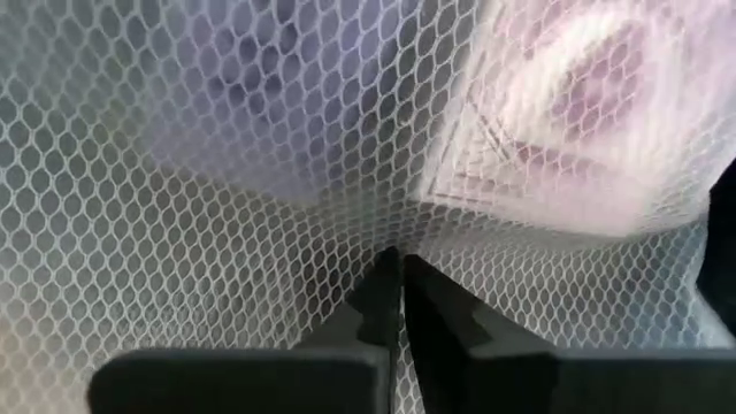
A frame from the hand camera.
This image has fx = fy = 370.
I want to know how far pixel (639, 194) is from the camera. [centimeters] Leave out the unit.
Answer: 11.7
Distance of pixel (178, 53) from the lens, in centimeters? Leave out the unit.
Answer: 8.5
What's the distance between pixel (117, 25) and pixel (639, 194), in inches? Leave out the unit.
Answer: 5.9
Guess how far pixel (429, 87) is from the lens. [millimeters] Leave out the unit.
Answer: 91
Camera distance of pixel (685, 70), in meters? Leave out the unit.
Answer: 0.102
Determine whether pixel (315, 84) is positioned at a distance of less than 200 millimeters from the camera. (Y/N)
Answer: Y
